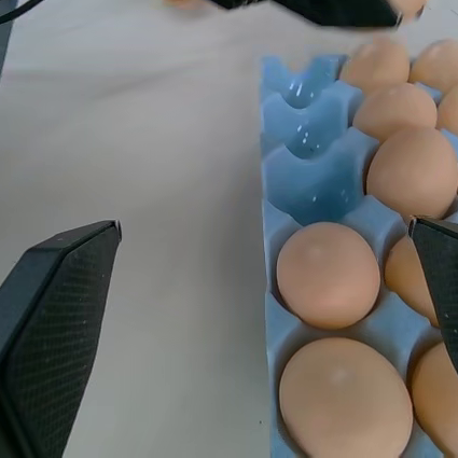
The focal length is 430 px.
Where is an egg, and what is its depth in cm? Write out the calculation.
Location: (344, 399)
Edge pixels: (279, 397), (408, 397)
Apparent size = 408 - 279 = 129 px
Actual size: about 4.1 cm
Distance = focal length * actual size / apparent size = 430 * 4.1 / 129 = 13.7 cm
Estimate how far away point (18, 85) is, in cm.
31.1
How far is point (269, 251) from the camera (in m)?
0.177
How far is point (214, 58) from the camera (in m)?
0.328
